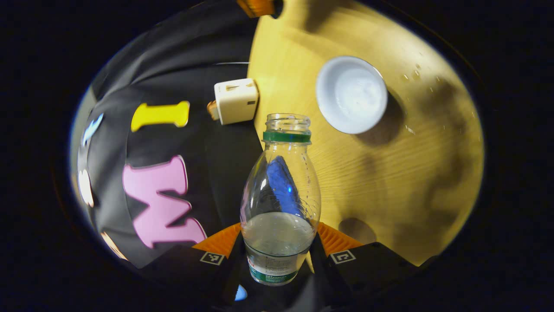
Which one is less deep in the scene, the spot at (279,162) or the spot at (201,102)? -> spot at (279,162)
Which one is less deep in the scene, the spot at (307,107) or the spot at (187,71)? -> spot at (307,107)
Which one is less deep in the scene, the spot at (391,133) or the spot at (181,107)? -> spot at (391,133)
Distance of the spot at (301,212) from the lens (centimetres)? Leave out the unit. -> 7.9
